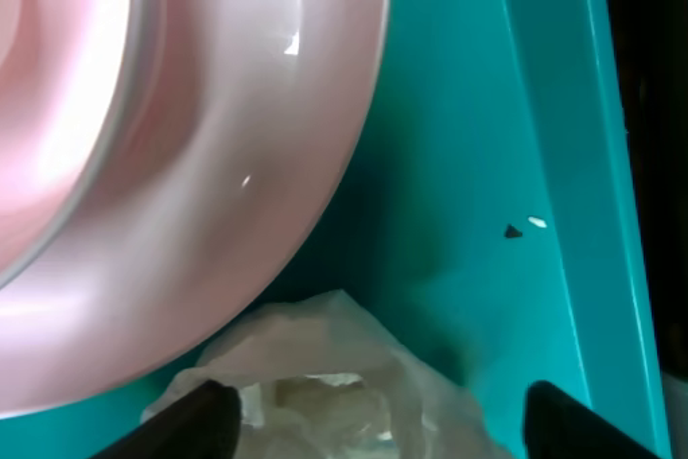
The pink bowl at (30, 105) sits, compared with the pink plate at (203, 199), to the left in the photo.
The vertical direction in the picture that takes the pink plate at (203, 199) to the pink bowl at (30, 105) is up.
